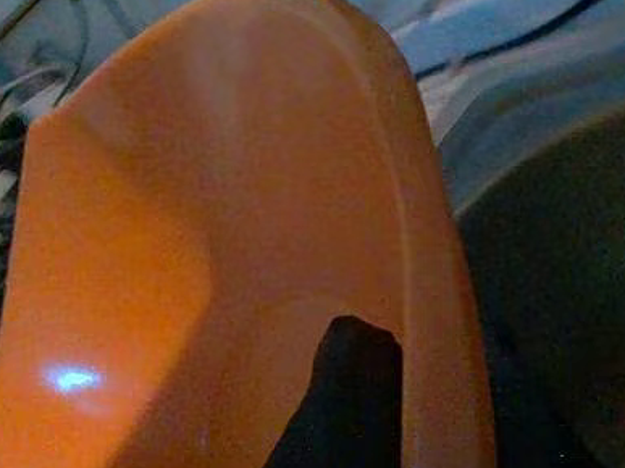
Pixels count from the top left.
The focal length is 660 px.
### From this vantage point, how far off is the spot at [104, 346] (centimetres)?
approx. 20.9 centimetres

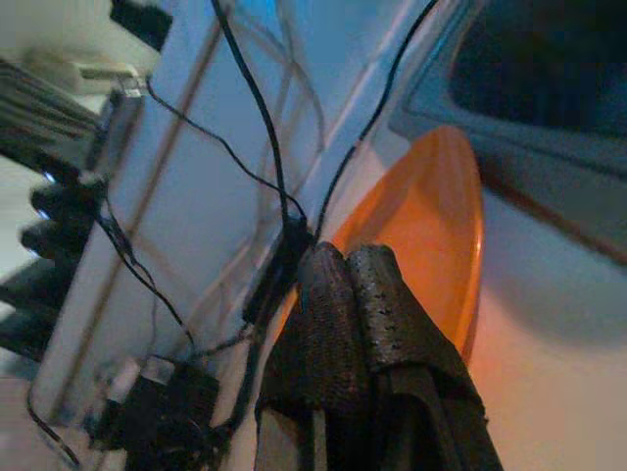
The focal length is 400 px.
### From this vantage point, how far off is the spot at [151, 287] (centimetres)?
approx. 51.4 centimetres

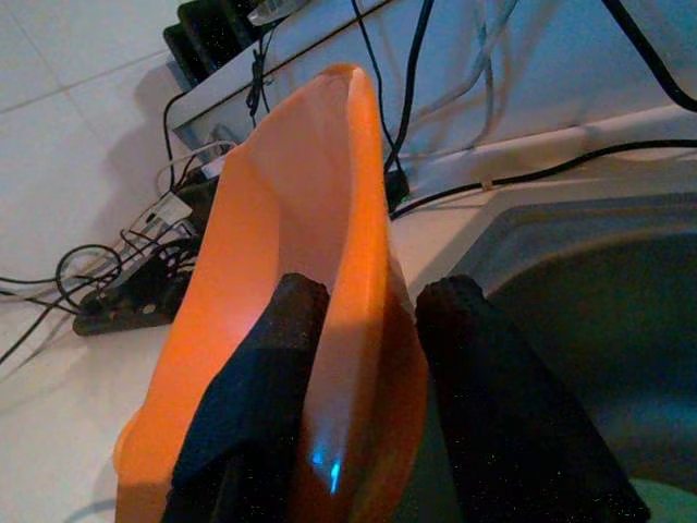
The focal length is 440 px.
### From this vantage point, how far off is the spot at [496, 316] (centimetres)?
approx. 7.9 centimetres

